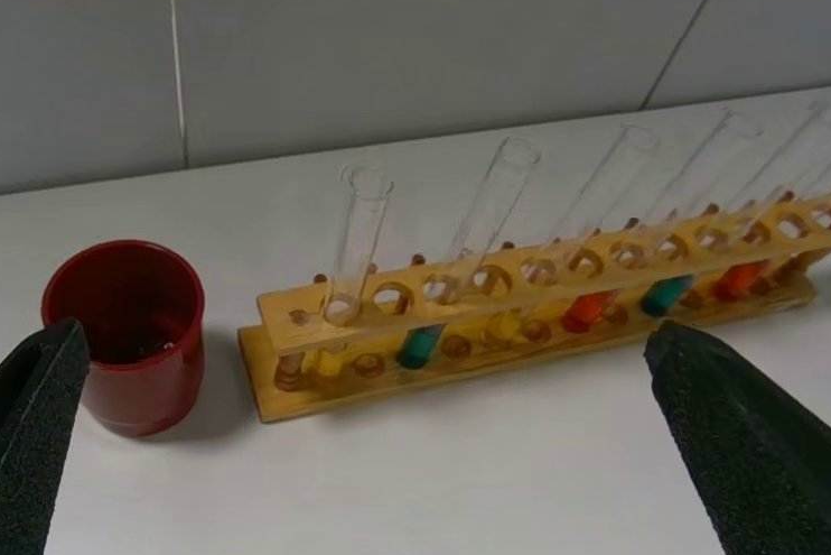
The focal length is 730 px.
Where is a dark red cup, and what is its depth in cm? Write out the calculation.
Location: (127, 331)
Edges: (93, 246), (182, 419)
Span in the image = √((182 − 93)² + (419 − 246)²) = 195 px
Actual span ≈ 11.0 cm
Depth = focal length × actual span / span in the image = 730 × 11.0 / 195 = 41.2 cm
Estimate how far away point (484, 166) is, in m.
0.569
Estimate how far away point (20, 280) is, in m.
0.481
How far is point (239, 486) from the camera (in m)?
0.420
